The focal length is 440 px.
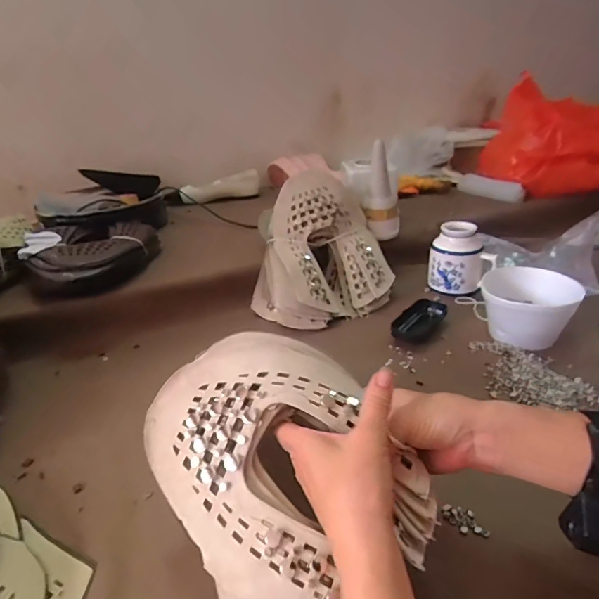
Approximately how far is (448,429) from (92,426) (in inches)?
17.05

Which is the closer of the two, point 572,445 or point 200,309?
point 572,445

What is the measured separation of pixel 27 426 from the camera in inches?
21.40

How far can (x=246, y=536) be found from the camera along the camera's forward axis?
31.6 cm

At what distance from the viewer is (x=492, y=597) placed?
0.346 meters

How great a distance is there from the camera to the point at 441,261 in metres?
0.750

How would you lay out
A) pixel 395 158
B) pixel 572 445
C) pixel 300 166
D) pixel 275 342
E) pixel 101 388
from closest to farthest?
1. pixel 572 445
2. pixel 275 342
3. pixel 101 388
4. pixel 300 166
5. pixel 395 158

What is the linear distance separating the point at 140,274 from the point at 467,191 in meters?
0.791

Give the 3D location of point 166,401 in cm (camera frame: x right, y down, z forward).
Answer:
(-11.5, 8.9, 38.3)

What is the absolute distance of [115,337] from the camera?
0.691 m

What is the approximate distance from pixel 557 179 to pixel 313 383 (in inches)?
34.19

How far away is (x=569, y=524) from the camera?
0.995 ft

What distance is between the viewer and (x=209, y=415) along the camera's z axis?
367 mm

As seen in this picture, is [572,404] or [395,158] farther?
[395,158]

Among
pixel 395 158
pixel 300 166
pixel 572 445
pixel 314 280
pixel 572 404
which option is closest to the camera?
pixel 572 445

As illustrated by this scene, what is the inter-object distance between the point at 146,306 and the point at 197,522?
0.463m

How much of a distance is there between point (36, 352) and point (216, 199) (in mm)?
619

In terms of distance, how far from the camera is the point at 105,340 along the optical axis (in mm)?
683

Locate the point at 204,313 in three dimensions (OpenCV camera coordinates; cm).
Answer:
(-15.7, 2.3, 72.8)

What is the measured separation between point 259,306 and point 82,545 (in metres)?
0.432

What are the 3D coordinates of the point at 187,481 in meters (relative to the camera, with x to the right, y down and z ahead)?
(-0.089, 0.144, 0.350)

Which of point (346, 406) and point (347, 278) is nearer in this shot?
point (346, 406)

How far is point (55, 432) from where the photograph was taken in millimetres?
538
